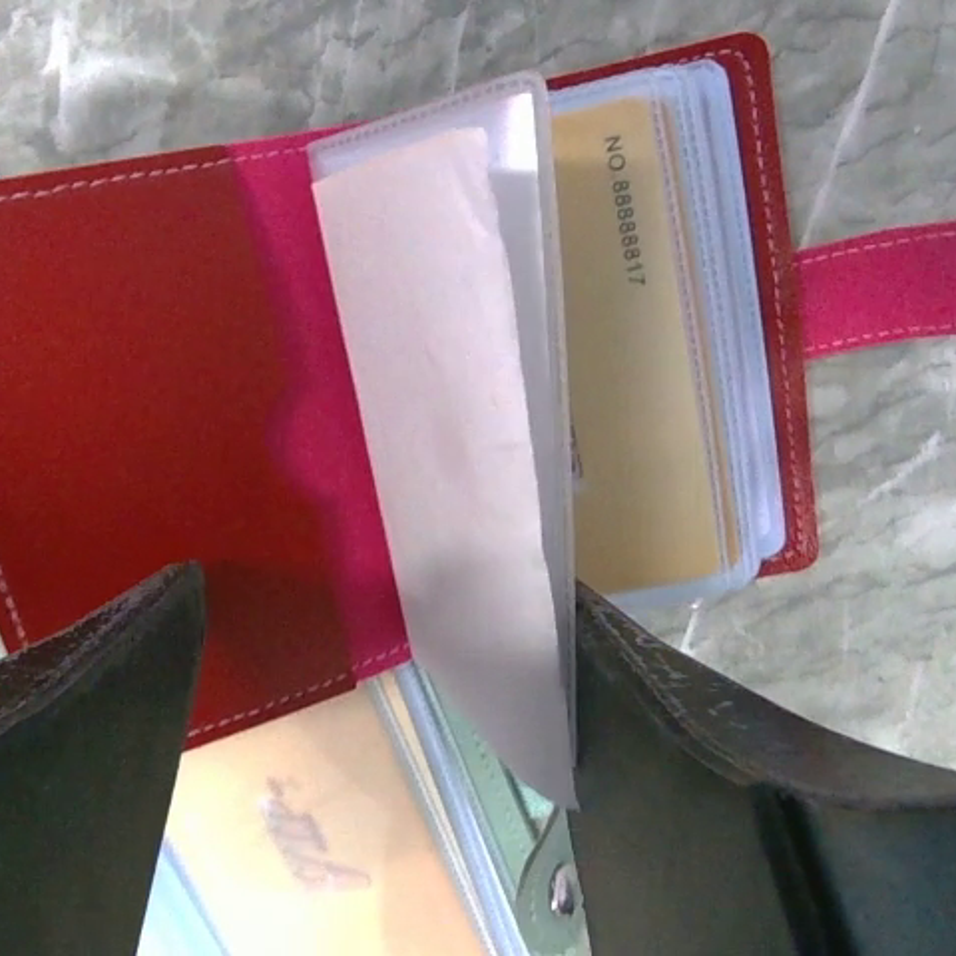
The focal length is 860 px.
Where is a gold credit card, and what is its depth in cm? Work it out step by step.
Location: (652, 512)
Edge pixels: (632, 97), (658, 585)
Size in the image = √((658 − 632)² + (585 − 97)²) = 489 px
Actual size ≈ 8.5 cm
Distance = focal length × actual size ÷ size in the image = 860 × 8.5 ÷ 489 = 14.9 cm
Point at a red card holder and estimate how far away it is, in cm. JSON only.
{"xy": [106, 293], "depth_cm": 14.4}
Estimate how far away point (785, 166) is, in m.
0.162
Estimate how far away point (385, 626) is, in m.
0.173
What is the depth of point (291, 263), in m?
0.154
